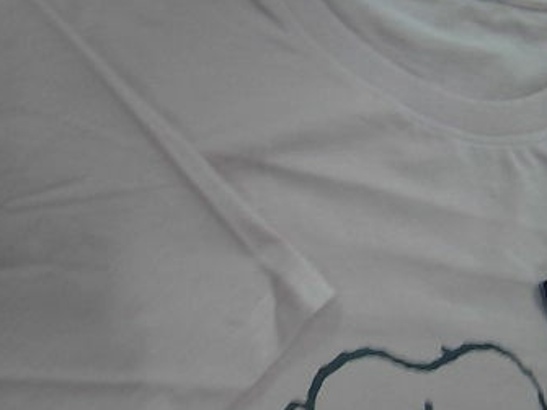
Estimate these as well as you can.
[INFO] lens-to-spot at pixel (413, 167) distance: 12.3 inches.
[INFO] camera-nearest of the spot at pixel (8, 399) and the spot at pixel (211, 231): The spot at pixel (8, 399).
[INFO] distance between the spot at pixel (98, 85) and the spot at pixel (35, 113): 1.0 inches.
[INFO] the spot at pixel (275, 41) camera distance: 12.0 inches.
